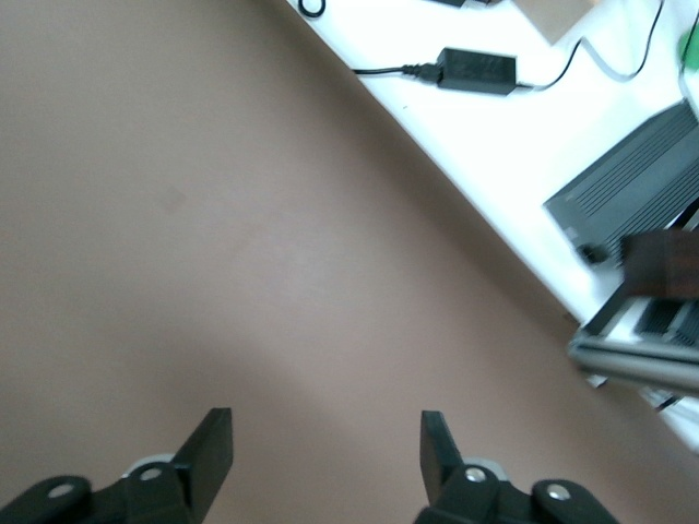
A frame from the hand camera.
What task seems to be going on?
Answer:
No clear task is visible, as the gripper is empty and over a bare brown surface.
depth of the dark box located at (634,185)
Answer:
~0.551 m
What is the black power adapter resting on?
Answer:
The black power adapter is on the white surface.
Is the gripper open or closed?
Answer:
The gripper is open.
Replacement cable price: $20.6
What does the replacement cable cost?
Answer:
The replacement cable costs $20.6.
